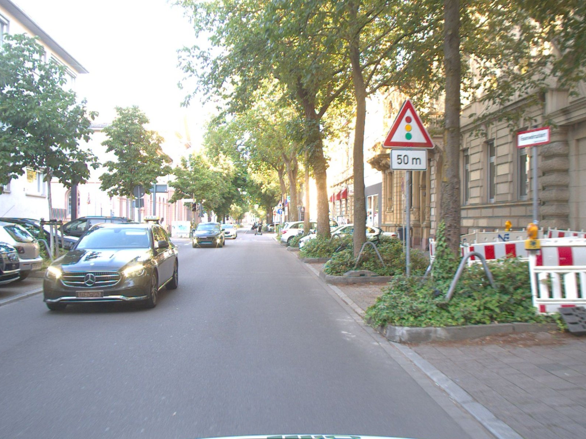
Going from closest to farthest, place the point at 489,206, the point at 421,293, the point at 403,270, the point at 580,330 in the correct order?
the point at 580,330 < the point at 421,293 < the point at 403,270 < the point at 489,206

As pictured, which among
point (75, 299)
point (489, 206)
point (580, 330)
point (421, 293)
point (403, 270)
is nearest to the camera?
point (580, 330)

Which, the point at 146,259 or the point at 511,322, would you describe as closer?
the point at 511,322

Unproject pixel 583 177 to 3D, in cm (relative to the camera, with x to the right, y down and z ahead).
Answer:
(769, -105, 1578)

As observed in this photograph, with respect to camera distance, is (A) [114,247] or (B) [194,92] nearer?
(A) [114,247]

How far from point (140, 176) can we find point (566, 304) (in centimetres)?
2353

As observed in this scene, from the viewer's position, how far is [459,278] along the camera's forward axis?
26.6ft

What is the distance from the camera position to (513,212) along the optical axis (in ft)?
62.7

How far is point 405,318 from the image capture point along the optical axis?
797cm

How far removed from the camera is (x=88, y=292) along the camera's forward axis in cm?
966

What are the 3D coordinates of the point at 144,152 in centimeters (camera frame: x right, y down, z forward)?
(-721, -309, 2857)

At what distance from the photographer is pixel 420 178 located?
1184 inches

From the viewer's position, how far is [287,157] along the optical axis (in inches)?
1592

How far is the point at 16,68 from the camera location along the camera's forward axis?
15947mm

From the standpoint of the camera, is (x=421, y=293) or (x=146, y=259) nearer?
(x=421, y=293)

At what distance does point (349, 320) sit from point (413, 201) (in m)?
21.7

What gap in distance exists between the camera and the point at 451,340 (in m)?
7.59

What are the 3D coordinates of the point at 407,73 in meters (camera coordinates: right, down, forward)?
(2.23, -2.71, 11.57)

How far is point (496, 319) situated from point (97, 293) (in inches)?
244

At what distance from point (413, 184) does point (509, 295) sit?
22.8 m

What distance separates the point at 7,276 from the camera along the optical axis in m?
11.7

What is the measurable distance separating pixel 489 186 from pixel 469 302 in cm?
1477

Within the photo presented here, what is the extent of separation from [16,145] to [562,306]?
547 inches
